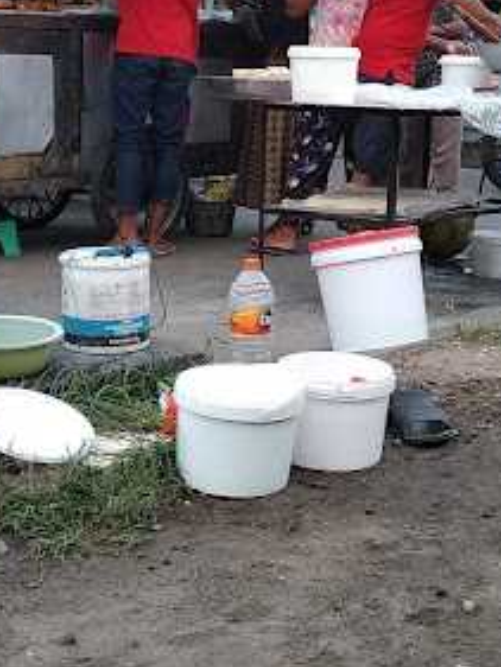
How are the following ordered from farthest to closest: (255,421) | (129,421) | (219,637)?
(129,421)
(255,421)
(219,637)

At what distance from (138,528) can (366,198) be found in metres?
3.20

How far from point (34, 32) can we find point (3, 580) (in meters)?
4.58

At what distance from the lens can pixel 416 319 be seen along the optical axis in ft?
17.9

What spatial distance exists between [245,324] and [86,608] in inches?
59.3

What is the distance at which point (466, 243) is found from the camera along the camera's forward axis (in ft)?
25.3

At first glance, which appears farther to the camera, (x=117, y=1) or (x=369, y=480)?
(x=117, y=1)

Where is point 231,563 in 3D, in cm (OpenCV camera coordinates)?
(-5, 60, 348)

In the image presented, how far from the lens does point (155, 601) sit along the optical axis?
3.27m

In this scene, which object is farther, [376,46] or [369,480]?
[376,46]

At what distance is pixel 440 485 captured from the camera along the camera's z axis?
4.10m

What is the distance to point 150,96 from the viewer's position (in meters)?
7.18

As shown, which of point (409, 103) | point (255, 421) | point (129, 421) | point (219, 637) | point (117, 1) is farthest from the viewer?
point (117, 1)

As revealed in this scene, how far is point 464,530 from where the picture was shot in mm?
3743

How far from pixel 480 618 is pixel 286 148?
510 centimetres

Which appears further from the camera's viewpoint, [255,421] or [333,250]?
[333,250]

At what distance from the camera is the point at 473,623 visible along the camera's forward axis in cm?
316

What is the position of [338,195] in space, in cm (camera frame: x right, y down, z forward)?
(45, -70, 666)

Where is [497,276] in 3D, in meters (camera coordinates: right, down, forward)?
(1.38, -0.32, 7.30)

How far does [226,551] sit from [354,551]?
35cm

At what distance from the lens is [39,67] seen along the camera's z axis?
24.2 ft

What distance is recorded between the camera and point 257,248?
21.1 feet

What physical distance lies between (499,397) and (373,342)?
61 centimetres
